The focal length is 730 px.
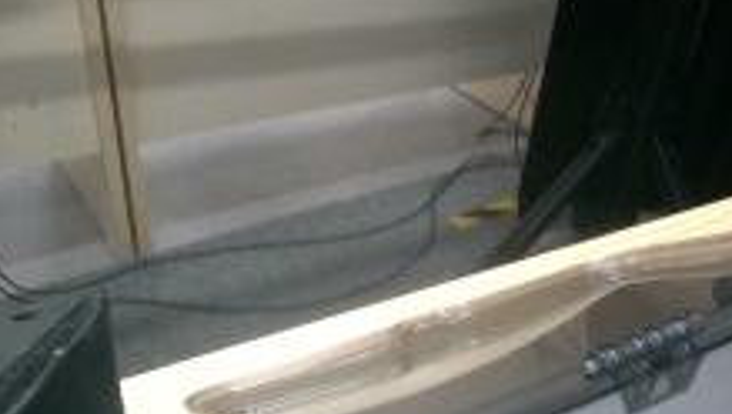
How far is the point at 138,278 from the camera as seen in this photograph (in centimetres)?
139.8

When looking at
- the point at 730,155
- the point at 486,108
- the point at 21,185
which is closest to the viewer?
the point at 730,155

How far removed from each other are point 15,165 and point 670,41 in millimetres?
1134

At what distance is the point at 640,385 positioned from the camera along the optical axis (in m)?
0.137

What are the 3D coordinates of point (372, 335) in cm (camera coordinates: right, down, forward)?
(0.3, 5.7, 31.7)

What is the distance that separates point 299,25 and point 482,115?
0.850 metres

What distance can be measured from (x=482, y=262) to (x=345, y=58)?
51.1 cm

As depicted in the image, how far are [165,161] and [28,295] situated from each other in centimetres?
54.2

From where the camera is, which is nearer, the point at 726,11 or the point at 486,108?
the point at 726,11

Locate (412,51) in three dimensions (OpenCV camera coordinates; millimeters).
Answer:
(98, -322, 1547)

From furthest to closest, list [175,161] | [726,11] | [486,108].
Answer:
[486,108] → [175,161] → [726,11]

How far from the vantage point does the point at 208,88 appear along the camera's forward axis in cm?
136.1

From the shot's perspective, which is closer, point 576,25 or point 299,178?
point 576,25

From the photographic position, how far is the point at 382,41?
149.7cm

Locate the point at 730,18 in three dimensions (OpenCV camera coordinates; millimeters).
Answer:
(637, -329, 1285)

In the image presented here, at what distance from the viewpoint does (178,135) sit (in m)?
1.378

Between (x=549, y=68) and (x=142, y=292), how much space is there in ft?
2.808

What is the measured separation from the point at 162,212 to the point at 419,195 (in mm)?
602

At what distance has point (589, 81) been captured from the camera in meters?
1.354

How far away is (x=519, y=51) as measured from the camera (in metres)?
1.697

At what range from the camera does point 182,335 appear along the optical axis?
1.272 meters

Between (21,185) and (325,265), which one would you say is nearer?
(325,265)

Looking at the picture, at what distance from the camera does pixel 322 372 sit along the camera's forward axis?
288mm
